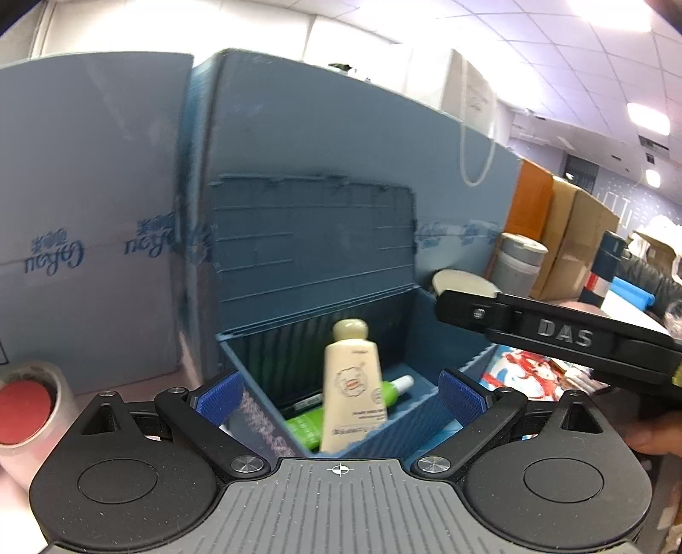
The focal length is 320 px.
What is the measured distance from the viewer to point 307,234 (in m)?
0.226

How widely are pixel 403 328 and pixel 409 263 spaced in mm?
71

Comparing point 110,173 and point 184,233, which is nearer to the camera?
point 110,173

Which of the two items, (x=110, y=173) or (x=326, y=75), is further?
(x=326, y=75)

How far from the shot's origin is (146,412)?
8.1 cm

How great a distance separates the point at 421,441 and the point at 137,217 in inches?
10.95

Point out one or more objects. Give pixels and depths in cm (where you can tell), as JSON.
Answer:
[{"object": "round cap", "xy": [351, 329], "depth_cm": 25.0}, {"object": "green tube", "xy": [307, 428], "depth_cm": 23.4}, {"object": "open dark-blue plastic storage box", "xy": [411, 428]}]

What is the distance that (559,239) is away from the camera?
1.854 ft

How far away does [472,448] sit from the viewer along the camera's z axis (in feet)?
0.218

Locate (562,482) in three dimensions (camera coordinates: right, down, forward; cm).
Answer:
(4.6, 3.9, 4.6)

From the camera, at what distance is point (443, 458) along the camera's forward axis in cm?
6.4

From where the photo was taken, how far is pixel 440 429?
0.891ft

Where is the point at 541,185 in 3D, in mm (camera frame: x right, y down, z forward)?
(405, -225, 530)

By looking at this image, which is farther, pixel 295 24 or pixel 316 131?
pixel 295 24

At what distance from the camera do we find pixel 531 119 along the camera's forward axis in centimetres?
463.6

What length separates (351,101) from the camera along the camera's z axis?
216 mm

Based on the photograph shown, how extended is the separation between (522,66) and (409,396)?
4.423 meters

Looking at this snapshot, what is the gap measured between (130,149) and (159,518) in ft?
0.694
